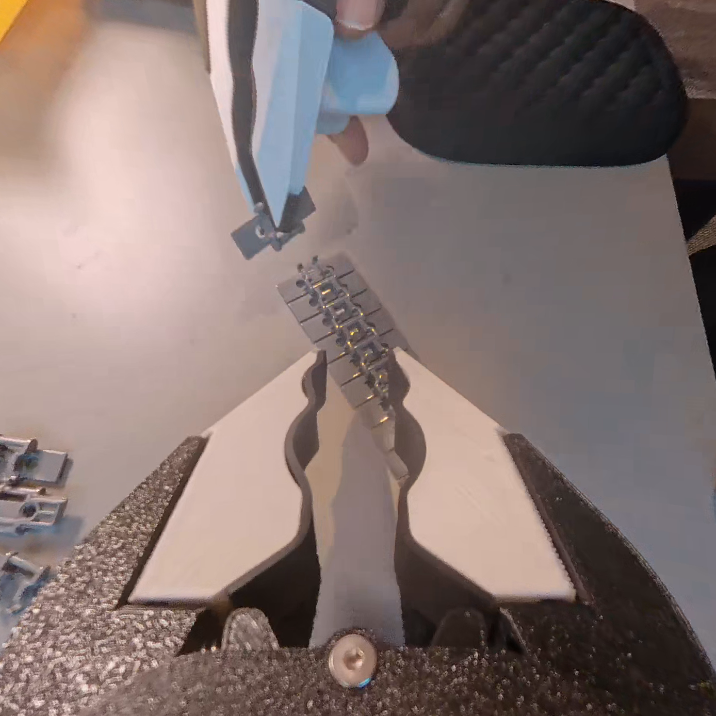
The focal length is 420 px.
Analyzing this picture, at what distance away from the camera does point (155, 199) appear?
0.22 m

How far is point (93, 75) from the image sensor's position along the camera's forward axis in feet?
0.84

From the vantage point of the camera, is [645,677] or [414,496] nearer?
[645,677]

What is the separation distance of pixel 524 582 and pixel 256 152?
0.498ft

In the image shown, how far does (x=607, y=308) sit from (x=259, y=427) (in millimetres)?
197

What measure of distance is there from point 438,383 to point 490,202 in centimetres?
16.3

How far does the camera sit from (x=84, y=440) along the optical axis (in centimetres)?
16.9

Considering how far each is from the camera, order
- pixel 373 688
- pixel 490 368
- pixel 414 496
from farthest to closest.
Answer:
pixel 490 368, pixel 414 496, pixel 373 688

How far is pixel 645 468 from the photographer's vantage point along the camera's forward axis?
0.590 ft

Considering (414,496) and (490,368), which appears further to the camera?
(490,368)

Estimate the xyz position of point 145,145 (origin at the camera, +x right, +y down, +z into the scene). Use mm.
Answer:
(-113, -111, 237)

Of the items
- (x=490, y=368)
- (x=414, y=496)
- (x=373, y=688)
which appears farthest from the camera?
(x=490, y=368)

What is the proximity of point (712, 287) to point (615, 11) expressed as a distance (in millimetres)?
190

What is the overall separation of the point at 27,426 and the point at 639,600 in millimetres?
209

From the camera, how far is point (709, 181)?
0.35 metres

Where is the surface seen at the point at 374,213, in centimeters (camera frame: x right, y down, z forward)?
(0.9, -7.4, 22.9)

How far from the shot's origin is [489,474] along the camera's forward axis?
83mm

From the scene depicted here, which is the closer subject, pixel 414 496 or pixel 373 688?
pixel 373 688

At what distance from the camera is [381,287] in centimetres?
21.0

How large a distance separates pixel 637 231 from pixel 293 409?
23.4 centimetres

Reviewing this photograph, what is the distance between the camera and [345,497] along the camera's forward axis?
167 millimetres

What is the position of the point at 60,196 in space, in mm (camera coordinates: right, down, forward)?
(-147, -78, 219)

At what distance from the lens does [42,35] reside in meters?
0.27
